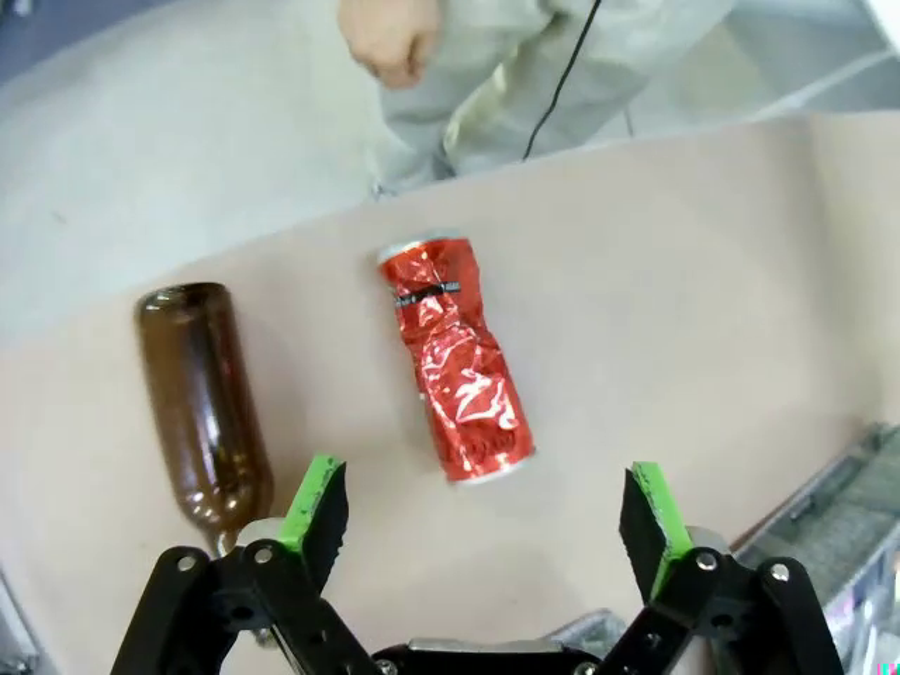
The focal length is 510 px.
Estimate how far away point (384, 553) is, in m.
0.281
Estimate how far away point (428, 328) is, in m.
0.246
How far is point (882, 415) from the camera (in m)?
0.376
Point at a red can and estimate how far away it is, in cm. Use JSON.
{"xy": [457, 359], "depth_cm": 24.4}
